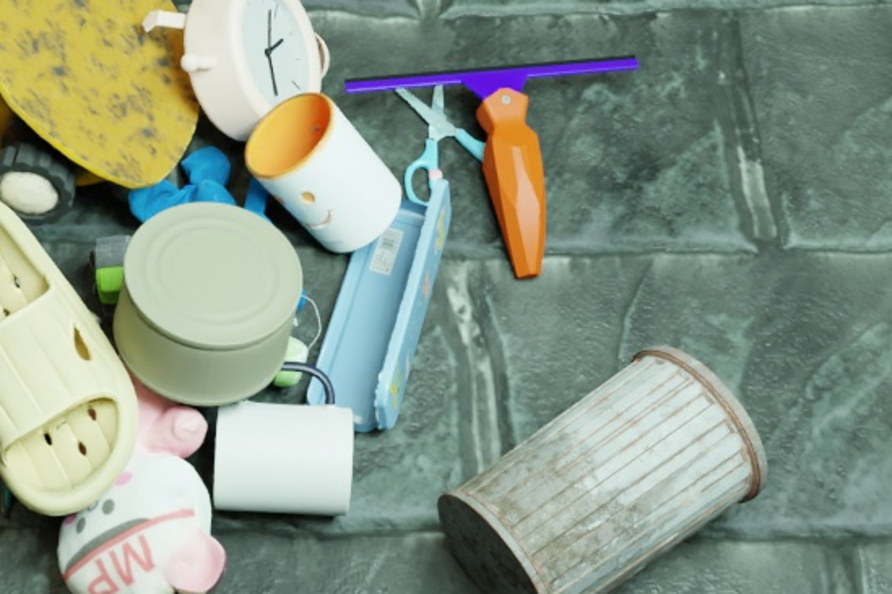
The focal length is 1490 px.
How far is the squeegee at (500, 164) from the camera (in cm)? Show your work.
Edge pixels: (345, 89), (637, 59)
Physical size ≈ 23.9 cm
Size in pixels = √((637 - 345)² + (89 - 59)²) = 294 px
Distance = focal length × physical size / size in pixels = 1490 × 23.9 / 294 = 121.1 cm
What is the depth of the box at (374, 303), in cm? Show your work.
Edge pixels: (432, 178), (363, 433)
Physical size ≈ 20.5 cm
Size in pixels = √((432 - 363)² + (433 - 178)²) = 264 px
Distance = focal length × physical size / size in pixels = 1490 × 20.5 / 264 = 115.7 cm
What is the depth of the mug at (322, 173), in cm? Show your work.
Edge pixels: (269, 110), (384, 232)
Physical size ≈ 13.1 cm
Size in pixels = √((384 - 269)² + (232 - 110)²) = 168 px
Distance = focal length × physical size / size in pixels = 1490 × 13.1 / 168 = 116.2 cm
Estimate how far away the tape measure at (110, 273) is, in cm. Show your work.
Edge pixels: (118, 234), (107, 313)
Physical size ≈ 6.2 cm
Size in pixels = √((118 - 107)² + (313 - 234)²) = 80 px
Distance = focal length × physical size / size in pixels = 1490 × 6.2 / 80 = 115.5 cm
